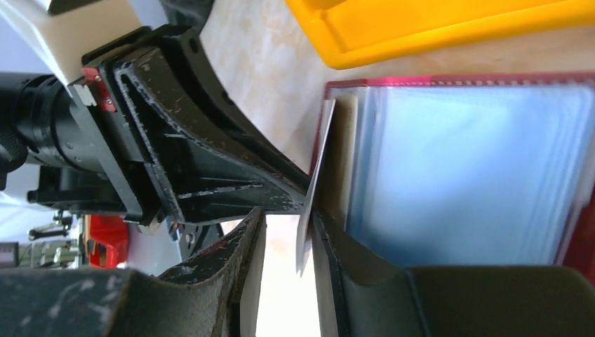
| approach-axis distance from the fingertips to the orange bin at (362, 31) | 4.2 centimetres. |
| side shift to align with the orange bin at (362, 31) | 3.0 centimetres to the right. |
